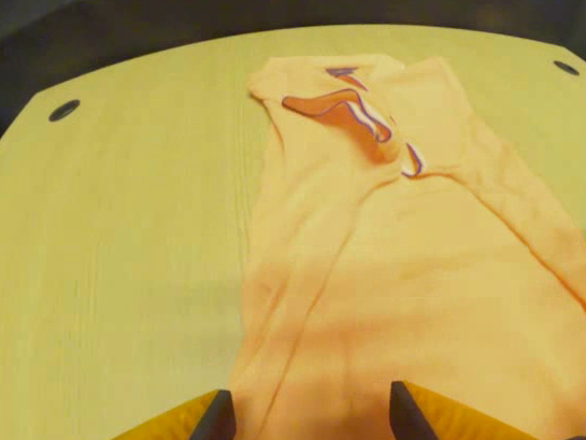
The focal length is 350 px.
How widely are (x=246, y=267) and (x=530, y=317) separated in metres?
0.192

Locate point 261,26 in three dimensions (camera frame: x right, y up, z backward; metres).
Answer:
(-0.058, 0.389, -0.510)

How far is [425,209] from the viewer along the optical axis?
9.15 inches

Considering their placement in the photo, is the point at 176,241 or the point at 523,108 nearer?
the point at 176,241

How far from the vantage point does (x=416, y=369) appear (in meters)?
0.162

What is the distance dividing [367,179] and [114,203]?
221 mm

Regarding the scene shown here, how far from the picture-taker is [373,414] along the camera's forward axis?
147 mm

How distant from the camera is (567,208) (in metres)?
0.228

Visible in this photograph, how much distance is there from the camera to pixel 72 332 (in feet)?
0.648

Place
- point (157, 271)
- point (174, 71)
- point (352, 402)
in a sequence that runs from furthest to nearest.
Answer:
point (174, 71), point (157, 271), point (352, 402)

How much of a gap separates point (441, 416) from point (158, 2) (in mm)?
670

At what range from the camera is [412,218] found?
0.228 m

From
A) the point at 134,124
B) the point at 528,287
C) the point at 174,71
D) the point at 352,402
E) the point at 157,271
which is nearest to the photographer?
the point at 352,402

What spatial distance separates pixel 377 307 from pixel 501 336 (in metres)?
0.082

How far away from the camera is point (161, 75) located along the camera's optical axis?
44.4 cm

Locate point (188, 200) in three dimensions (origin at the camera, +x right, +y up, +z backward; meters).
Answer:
(-0.085, 0.019, -0.269)

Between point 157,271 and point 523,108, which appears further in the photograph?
point 523,108

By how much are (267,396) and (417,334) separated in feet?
0.307

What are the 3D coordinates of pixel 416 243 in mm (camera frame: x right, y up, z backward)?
(82, -17, -215)

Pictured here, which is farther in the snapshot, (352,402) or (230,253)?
(230,253)

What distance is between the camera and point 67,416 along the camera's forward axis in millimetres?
154

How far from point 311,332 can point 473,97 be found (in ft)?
1.172

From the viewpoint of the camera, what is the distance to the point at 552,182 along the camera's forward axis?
0.813 feet
